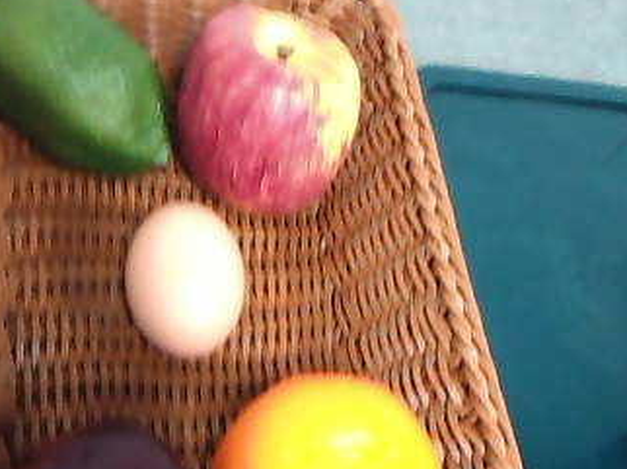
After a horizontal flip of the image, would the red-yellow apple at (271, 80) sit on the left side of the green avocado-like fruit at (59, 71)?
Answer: yes
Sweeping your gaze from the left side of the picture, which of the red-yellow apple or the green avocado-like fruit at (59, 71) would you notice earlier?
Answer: the green avocado-like fruit
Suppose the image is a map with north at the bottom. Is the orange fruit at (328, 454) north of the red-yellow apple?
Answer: yes
